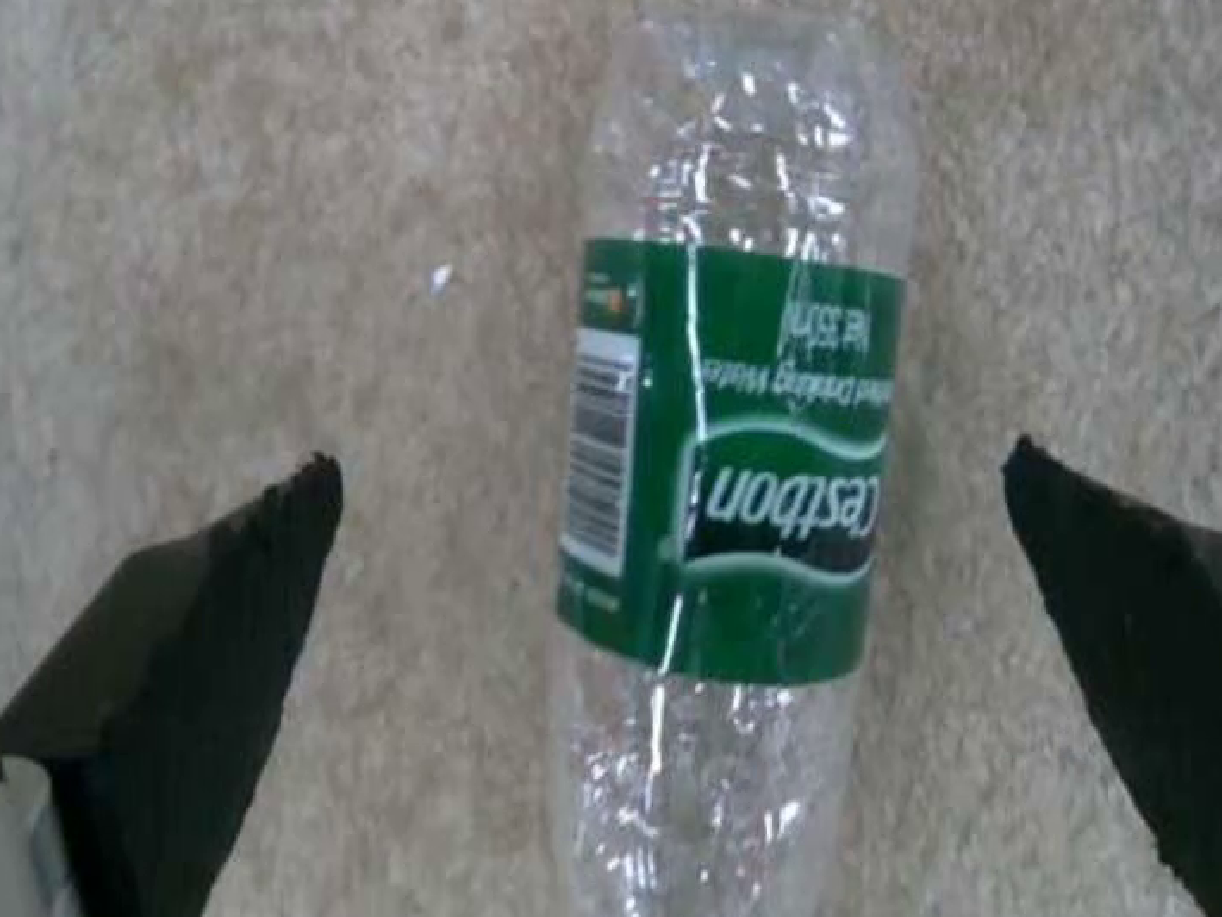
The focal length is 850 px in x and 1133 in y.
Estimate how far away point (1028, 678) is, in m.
0.179
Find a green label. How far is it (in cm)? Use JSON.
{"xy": [735, 371], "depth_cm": 13.4}
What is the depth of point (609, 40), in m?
0.200
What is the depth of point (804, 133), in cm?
13.7
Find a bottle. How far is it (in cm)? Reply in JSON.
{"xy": [752, 150], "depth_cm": 13.8}
